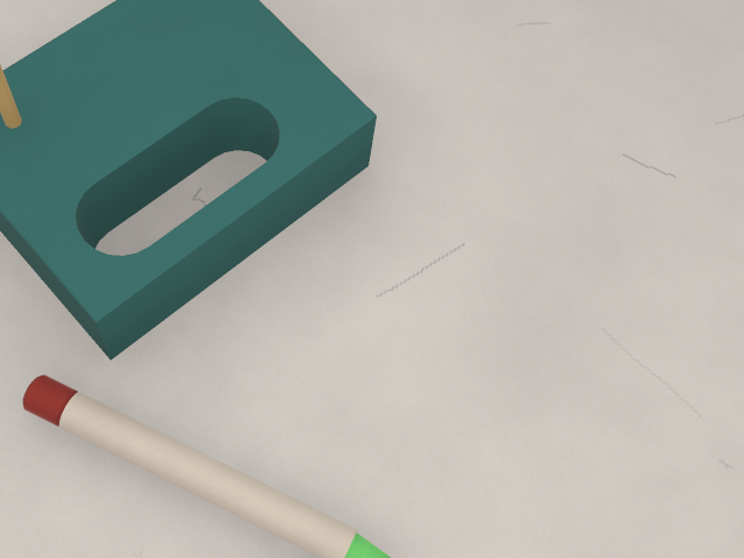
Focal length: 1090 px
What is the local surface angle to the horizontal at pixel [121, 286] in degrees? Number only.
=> 0
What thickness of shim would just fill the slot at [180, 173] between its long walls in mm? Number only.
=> 25
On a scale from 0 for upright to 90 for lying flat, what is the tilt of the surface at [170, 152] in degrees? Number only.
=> 0
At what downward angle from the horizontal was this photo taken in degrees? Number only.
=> 66
